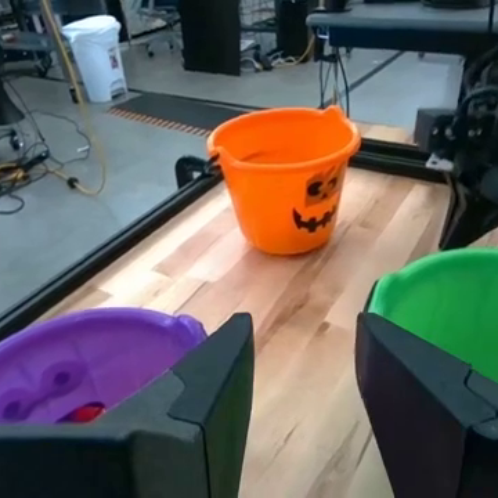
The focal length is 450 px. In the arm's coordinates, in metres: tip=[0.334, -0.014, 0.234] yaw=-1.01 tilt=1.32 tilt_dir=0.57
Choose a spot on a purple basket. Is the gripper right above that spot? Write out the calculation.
Purple basket: at (82, 360)
Going straight down, the gripper lands: below the picture
Gap right in the picture ≈ -0.134 m
Gap up in the picture ≈ 0.121 m
Picture right, in the arm's axes = (cos(yaw), sin(yaw)) = (cos(-1.01), sin(-1.01)) = (0.532, -0.847)
Picture up, in the arm's axes = (-sin(yaw), cos(yaw)) = (0.847, 0.532)
Move = gap right * picture right + gap up * picture up = -0.134 * (0.532, -0.847) + 0.121 * (0.847, 0.532) = (0.031, 0.178) m
New position = tip + move = (0.334, -0.014) + (0.031, 0.178) = (0.365, 0.164) m
Distance to move = sqrt(0.031^2 + 0.178^2) = 0.181 m
Lined up (within 0.02 m)? 0.181 >= 0.02, so no
